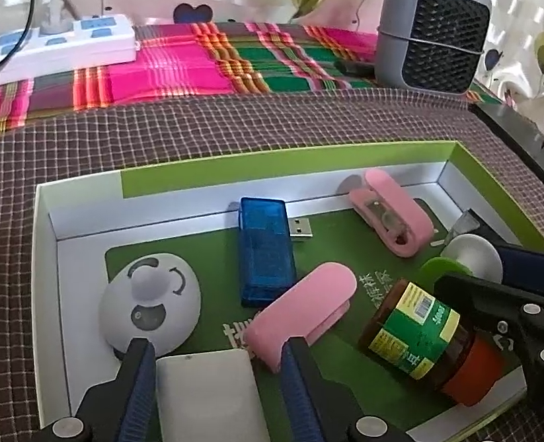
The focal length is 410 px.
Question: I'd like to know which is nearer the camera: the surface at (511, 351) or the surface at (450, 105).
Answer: The surface at (511, 351)

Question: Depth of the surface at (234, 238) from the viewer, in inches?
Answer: 7.5 in

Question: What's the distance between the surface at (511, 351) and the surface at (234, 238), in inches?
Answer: 6.0 in

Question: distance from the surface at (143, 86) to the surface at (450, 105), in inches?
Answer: 11.3 in

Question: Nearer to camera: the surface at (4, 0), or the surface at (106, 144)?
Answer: The surface at (106, 144)

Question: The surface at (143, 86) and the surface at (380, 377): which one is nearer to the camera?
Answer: The surface at (380, 377)

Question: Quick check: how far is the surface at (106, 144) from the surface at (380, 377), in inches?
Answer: 7.7 in

